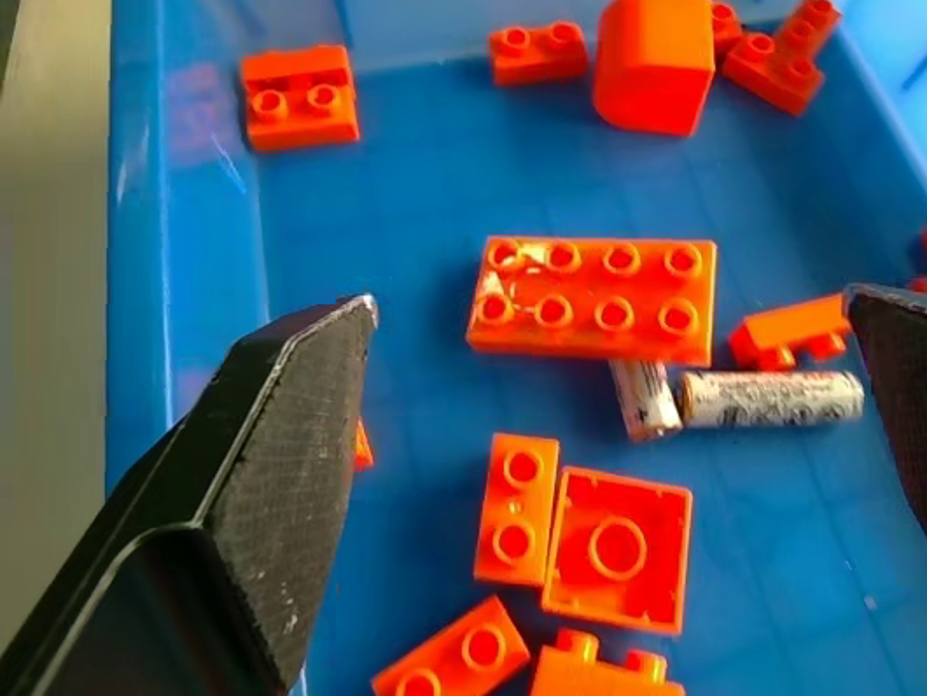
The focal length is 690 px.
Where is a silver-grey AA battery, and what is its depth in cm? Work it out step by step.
Position in the image: (717, 399)
Edges: (681, 400), (863, 400)
Apparent size = 863 − 681 = 182 px
True size ≈ 4.9 cm
Depth = focal length × true size / apparent size = 690 × 4.9 / 182 = 18.6 cm
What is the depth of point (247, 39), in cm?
21.2
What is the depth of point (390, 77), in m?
0.231
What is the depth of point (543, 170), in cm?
21.9
